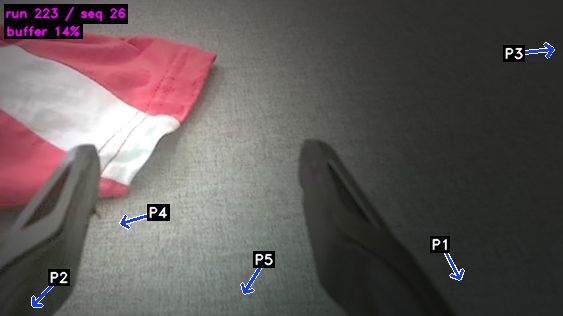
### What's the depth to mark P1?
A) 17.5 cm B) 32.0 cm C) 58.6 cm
A

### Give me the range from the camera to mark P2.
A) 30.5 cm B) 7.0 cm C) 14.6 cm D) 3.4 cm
B

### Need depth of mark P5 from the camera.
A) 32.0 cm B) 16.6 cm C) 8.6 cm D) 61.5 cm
B

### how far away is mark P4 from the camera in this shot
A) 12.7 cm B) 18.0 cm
B

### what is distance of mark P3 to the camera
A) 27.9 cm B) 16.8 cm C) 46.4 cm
A

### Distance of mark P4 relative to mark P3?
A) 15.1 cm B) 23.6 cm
B

